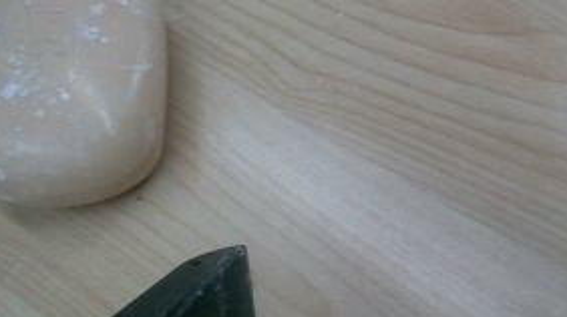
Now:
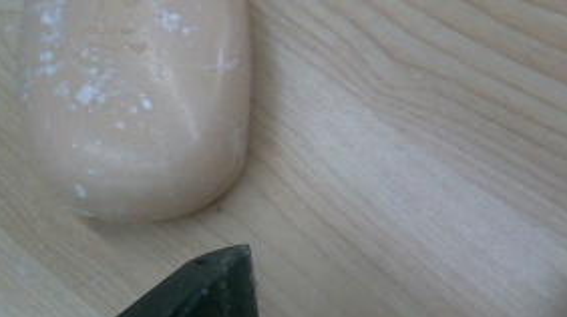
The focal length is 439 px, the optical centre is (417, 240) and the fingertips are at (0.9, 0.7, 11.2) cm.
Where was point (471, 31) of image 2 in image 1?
[365, 43]
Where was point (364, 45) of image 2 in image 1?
[273, 58]
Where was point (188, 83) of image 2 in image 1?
[104, 79]
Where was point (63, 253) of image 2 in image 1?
out of view
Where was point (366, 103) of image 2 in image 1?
[274, 103]
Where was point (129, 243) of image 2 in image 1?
[52, 232]
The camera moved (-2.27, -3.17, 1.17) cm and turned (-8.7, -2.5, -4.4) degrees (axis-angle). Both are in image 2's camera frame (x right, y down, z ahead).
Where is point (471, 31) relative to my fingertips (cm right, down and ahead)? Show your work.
Match in image 1: (365, 43)
Lens distortion: small
Corrected for the turn = (365, 43) rotated by (8.7, 2.5, 4.4) degrees = (400, -46)
Disparity in y = -46 - 31 = -77 px
Pixels from centre = -46 - 240 = -286 px
Depth = (focal length · move down - pixels from centre · move ahead) / disparity = (439 · (-3.17) - (-286) · 1.17) / (-77) = (-1391.63 - (-334.62)) / (-77) = -1057.01 / (-77) = 13.7 cm
Right of the camera = (x - centre x) · depth / focal length = (471 - 417) · 13.7 / 439 = 1.7 cm
Down from the camera = (y - centre y) · depth / focal length = (31 - 240) · 13.7 / 439 = -6.5 cm
Offset = (right, down, depth) - fingertips = (1.7, -6.5, 13.7) - (0.9, 0.7, 11.2) = (0.8, -7.2, 2.5) cm
Between the fingers? no
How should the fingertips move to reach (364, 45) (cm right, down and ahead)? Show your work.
Match in image 1: (273, 58)
Lens distortion: small
Corrected for the turn = (273, 58) rotated by (8.7, 2.5, 4.4) degrees = (301, -34)
Disparity in y = -34 - 45 = -79 px
Pixels from centre = -34 - 240 = -274 px
Depth = (focal length · move down - pixels from centre · move ahead) / disparity = (439 · (-3.17) - (-274) · 1.17) / (-79) = (-1391.63 - (-320.58)) / (-79) = -1071.05 / (-79) = 13.6 cm
Right of the camera = (x - centre x) · depth / focal length = (364 - 417) · 13.6 / 439 = -1.6 cm
Down from the camera = (y - centre y) · depth / focal length = (45 - 240) · 13.6 / 439 = -6.0 cm
Offset = (right, down, depth) - fingertips = (-1.6, -6.0, 13.6) - (0.9, 0.7, 11.2) = (-2.5, -6.7, 2.4) cm
Between the fingers? no
